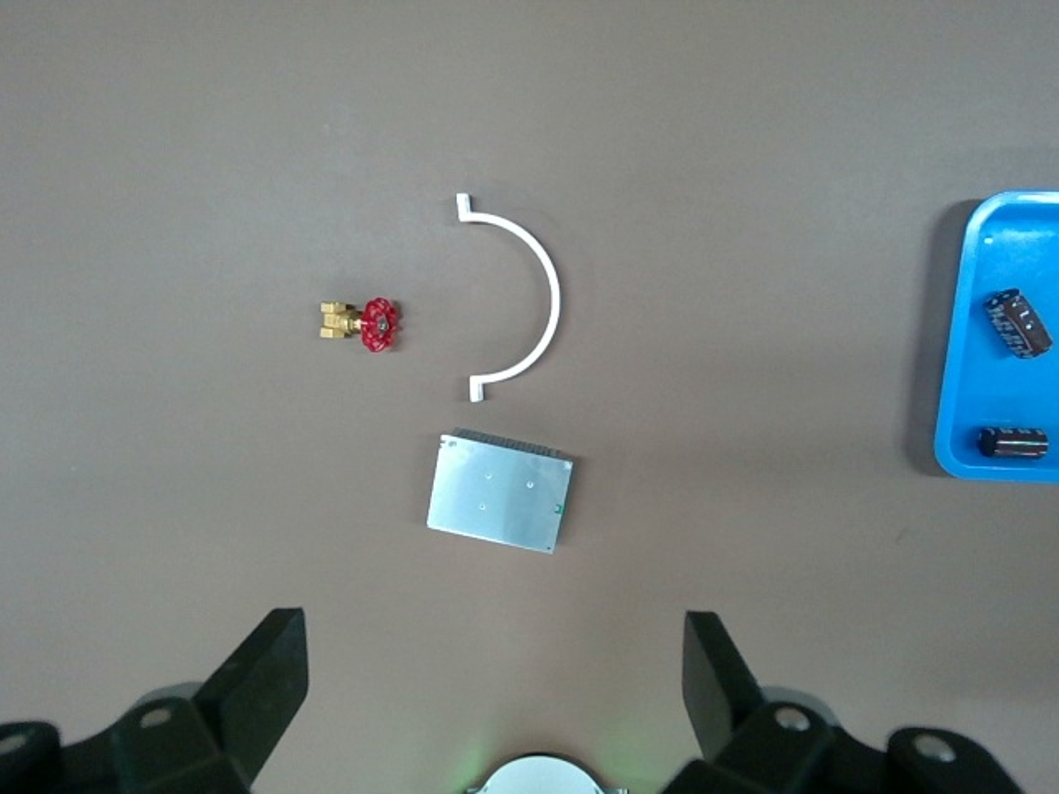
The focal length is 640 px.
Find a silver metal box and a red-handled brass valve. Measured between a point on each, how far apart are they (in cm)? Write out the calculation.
Silver metal box: at (498, 487), depth ~ 62.9 cm
Red-handled brass valve: at (343, 321), depth ~ 62.2 cm
Gap across the image ~ 22.1 cm
Depth gap = 62.9 - 62.2 = 0.7 cm
Total distance = sqrt(gap across the image**2 + depth gap**2) = sqrt(22.1**2 + 0.7**2) = 22.1 cm
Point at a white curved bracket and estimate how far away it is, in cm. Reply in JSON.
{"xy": [465, 214], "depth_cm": 59.6}
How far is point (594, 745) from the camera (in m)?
0.715
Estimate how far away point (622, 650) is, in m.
0.692
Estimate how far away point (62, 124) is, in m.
0.627
